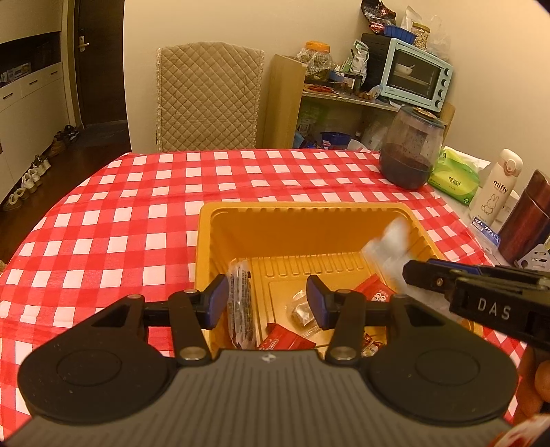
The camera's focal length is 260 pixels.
Prompt: Depth-wise, the point at <324, 186> or the point at <286, 284>: which comes first?
Options: the point at <324, 186> | the point at <286, 284>
Response: the point at <286, 284>

Prompt: Please report the distance between the lens and the point at <295, 164>.
Options: 20 inches | 112 inches | 63 inches | 35 inches
Response: 20 inches

Prompt: What's the range from the camera to the point at <81, 178>?
Options: 129 inches | 65 inches
Response: 65 inches

Prompt: Report the depth value at the point at <225, 46>.
Options: 16 inches | 33 inches | 8 inches
Response: 33 inches

Prompt: For this image, is the camera closer to the point at <190, 261> or not, when compared with the point at <457, 124>?
Options: No | Yes
Response: Yes

Prompt: Find the real distance, not the image one, between the point at <457, 124> and the point at <286, 284>.
Options: 53 inches | 112 inches | 239 inches | 506 inches
Response: 53 inches

